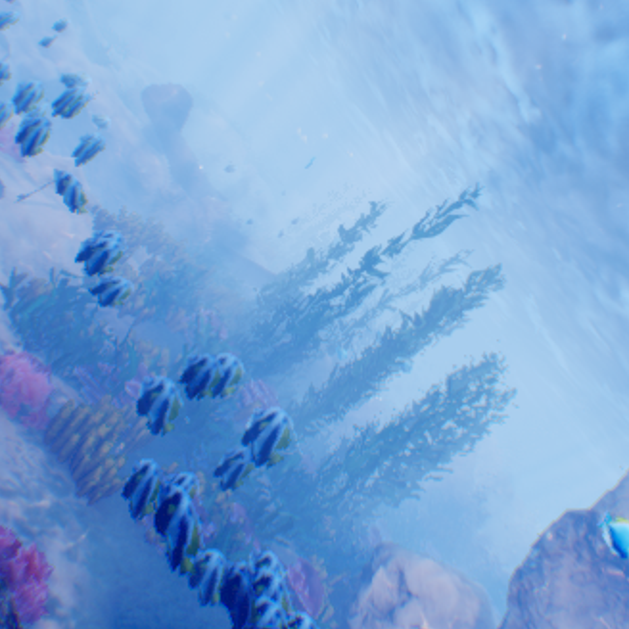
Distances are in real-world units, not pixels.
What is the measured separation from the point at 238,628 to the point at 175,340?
9787 mm

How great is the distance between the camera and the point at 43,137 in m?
7.34

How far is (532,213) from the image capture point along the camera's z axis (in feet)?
88.0

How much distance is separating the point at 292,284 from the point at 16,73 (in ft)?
46.0

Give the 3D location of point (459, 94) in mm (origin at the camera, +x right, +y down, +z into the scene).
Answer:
(6121, -9296, 24299)

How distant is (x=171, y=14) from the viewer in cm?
4864

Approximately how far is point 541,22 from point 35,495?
14807mm

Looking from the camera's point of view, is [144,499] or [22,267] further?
[22,267]

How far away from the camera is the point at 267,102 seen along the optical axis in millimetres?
67831

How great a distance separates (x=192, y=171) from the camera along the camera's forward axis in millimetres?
26338

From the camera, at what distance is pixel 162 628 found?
795 centimetres

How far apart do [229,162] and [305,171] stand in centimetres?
2800

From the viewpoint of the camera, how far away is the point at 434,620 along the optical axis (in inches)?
460

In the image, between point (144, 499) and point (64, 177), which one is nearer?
point (144, 499)

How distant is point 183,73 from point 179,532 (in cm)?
6466

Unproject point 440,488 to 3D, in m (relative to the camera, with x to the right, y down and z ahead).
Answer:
(5.95, 7.73, 29.96)

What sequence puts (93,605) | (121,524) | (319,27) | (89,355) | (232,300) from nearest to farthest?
1. (93,605)
2. (121,524)
3. (89,355)
4. (232,300)
5. (319,27)

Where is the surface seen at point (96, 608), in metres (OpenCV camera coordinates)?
(-2.27, 3.01, 7.31)

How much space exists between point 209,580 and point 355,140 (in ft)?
213

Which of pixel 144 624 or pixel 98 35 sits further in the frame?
pixel 98 35

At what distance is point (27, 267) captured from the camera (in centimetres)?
1274

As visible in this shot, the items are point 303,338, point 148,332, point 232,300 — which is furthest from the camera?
point 232,300

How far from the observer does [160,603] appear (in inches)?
325
